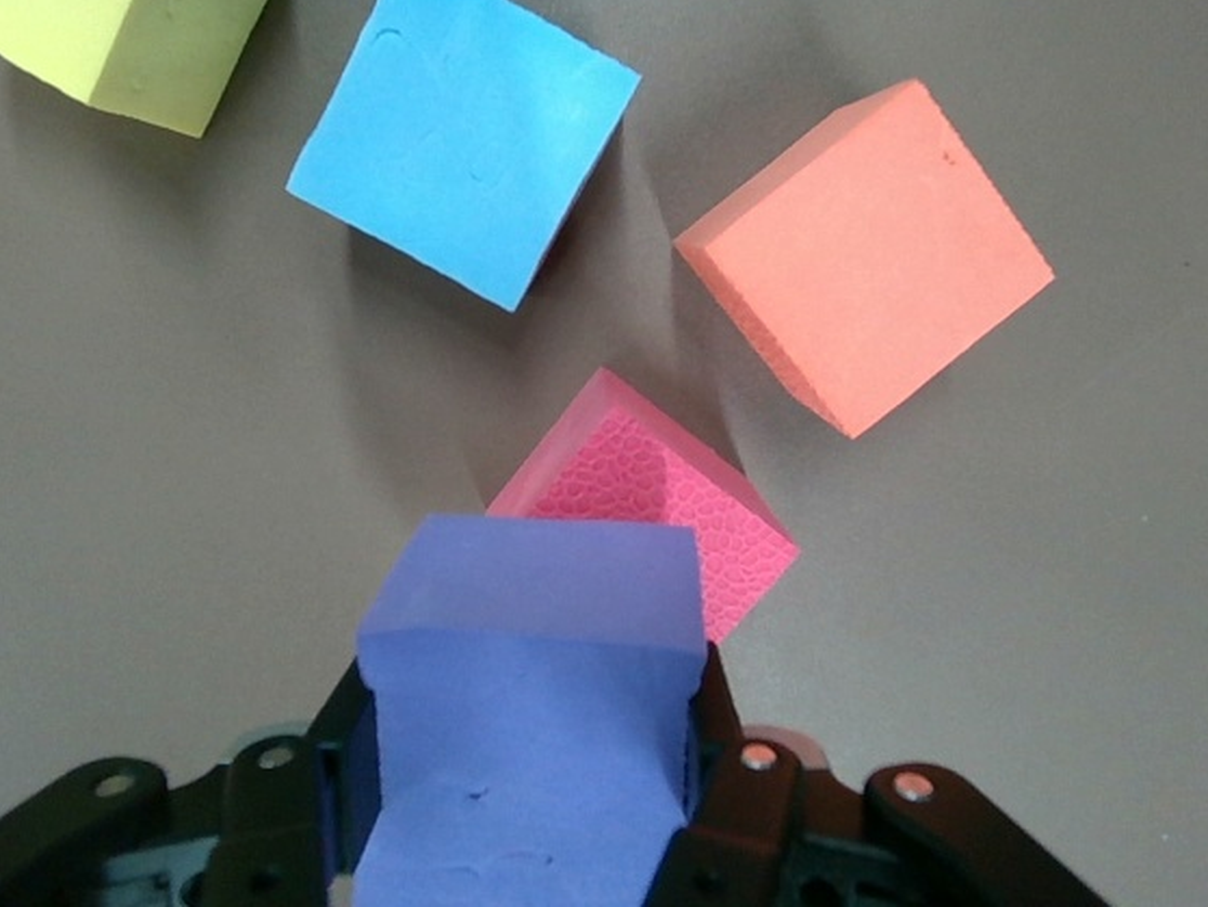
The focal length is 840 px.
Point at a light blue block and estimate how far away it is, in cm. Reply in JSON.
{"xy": [466, 126], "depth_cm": 18.8}
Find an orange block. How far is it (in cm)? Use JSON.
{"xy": [871, 252], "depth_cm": 19.5}
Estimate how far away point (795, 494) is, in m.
0.269
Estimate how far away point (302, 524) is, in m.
0.265
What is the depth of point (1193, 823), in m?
0.296
